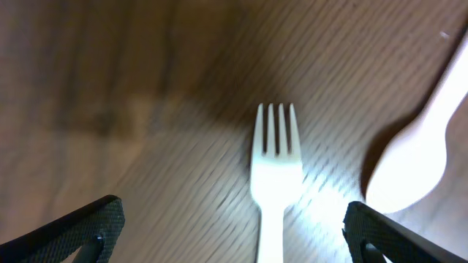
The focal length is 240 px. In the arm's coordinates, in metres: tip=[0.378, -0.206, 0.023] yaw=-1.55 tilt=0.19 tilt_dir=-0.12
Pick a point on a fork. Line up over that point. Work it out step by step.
Fork: pixel (276, 175)
Where the gripper would land: (230, 179)
Offset right in the picture ≈ 0.024 m
Offset up in the picture ≈ 0.004 m
Picture right, in the arm's axes = (cos(yaw), sin(yaw)) = (cos(-1.55), sin(-1.55)) = (0.021, -1.000)
Picture up, in the arm's axes = (-sin(yaw), cos(yaw)) = (1.000, 0.021)
Move = offset right × picture right + offset up × picture up = 0.024 × (0.021, -1.000) + 0.004 × (1.000, 0.021) = (0.005, -0.024) m
Goal = tip + move = (0.378, -0.206) + (0.005, -0.024) = (0.383, -0.230) m
Distance to move = √(0.005² + (-0.024)²) = 0.025 m
Already lined up (within 0.02 m)? 0.025 ≥ 0.02, so no
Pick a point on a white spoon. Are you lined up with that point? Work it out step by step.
White spoon: pixel (408, 172)
Where the gripper would land: (230, 179)
Offset right in the picture ≈ 0.092 m
Offset up in the picture ≈ 0.007 m
Picture right, in the arm's axes = (cos(yaw), sin(yaw)) = (cos(-1.55), sin(-1.55)) = (0.021, -1.000)
Picture up, in the arm's axes = (-sin(yaw), cos(yaw)) = (1.000, 0.021)
Move = offset right × picture right + offset up × picture up = 0.092 × (0.021, -1.000) + 0.007 × (1.000, 0.021) = (0.009, -0.092) m
Goal = tip + move = (0.378, -0.206) + (0.009, -0.092) = (0.387, -0.298) m
Distance to move = √(0.009² + (-0.092)²) = 0.092 m
Lined up (within 0.02 m)? 0.092 ≥ 0.02, so no
